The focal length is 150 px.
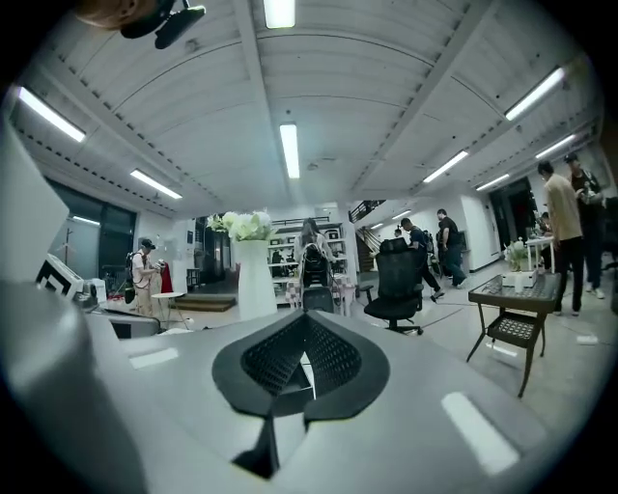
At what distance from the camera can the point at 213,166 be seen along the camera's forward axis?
2.29 m

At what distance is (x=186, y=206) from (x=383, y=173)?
549.6 centimetres

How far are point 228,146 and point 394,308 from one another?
3.12 metres

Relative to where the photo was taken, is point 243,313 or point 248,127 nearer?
point 243,313

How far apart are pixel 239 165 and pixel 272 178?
0.78 metres

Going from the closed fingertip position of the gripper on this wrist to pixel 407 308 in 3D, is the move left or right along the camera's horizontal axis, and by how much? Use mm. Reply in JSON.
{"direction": "right", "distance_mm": 983}

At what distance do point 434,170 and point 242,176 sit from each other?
15.109ft

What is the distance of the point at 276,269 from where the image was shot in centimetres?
366.8

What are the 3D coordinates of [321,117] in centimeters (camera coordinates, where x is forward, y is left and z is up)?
(164.0, -18.2, 171.2)

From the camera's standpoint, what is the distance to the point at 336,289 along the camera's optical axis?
182.7 centimetres

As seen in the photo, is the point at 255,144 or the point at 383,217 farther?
the point at 383,217

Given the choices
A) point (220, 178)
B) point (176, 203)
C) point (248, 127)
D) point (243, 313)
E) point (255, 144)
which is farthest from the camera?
point (176, 203)

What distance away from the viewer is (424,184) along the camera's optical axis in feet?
11.18

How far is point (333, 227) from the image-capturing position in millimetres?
3604

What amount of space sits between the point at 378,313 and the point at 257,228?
1410 millimetres

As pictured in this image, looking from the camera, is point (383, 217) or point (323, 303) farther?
point (383, 217)

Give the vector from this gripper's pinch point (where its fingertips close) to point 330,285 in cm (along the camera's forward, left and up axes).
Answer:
(138.6, -24.9, -41.0)

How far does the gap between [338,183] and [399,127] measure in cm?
204.7

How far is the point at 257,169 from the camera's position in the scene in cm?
265.3

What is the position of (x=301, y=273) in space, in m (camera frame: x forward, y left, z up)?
(1.481, 0.063, -0.332)

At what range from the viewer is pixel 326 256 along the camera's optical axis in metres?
1.49

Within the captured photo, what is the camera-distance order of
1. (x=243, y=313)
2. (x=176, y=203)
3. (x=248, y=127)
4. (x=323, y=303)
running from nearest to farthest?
(x=243, y=313)
(x=323, y=303)
(x=248, y=127)
(x=176, y=203)

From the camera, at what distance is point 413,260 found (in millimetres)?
1411

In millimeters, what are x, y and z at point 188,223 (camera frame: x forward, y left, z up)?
(4608, 4524, 687)

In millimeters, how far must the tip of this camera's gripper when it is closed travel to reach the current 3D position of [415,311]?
1591

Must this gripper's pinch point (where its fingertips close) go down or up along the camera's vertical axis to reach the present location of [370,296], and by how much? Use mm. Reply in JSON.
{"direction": "down", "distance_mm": 592}

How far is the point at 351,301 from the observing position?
178.1 cm
